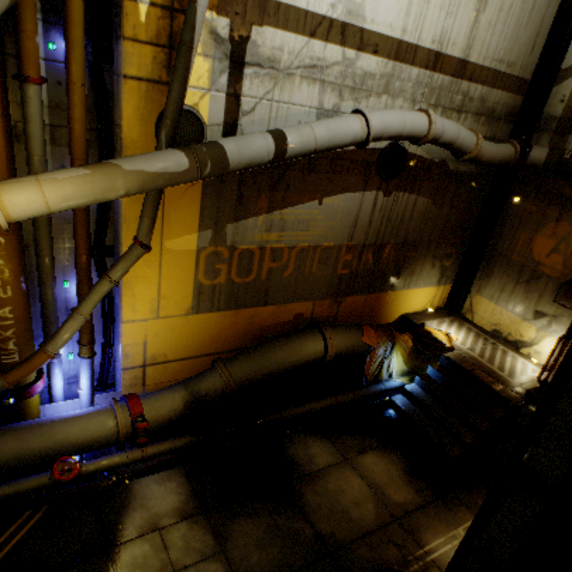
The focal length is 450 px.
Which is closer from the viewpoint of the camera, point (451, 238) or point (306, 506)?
point (306, 506)

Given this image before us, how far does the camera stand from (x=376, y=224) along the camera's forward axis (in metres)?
10.5

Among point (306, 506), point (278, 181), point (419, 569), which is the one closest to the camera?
point (419, 569)

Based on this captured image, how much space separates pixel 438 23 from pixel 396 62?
1154 millimetres

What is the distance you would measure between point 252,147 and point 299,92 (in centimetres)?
200

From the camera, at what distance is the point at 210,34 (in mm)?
7026

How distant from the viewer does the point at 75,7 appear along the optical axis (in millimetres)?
6124

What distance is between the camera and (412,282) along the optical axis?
12.2 metres

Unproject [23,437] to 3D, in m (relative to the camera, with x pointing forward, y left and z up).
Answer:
(7.08, 4.12, -2.41)

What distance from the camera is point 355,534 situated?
7.23 meters

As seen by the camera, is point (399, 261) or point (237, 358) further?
point (399, 261)

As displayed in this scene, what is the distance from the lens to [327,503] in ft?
25.3

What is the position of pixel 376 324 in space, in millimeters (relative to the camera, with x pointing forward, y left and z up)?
(11394, -2338, -1028)

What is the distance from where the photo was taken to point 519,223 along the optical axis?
11.6 meters

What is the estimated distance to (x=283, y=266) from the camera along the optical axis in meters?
9.68

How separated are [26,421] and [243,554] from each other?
411 cm

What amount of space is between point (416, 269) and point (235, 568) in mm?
8430

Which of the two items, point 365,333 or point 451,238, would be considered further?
point 451,238

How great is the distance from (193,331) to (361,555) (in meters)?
5.13

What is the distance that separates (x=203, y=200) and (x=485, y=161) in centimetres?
601

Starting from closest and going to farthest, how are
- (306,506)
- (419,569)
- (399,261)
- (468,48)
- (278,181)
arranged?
1. (419,569)
2. (306,506)
3. (278,181)
4. (468,48)
5. (399,261)

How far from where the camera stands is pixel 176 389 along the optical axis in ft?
27.7

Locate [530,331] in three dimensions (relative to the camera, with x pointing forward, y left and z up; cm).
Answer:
(1151, -641, -123)
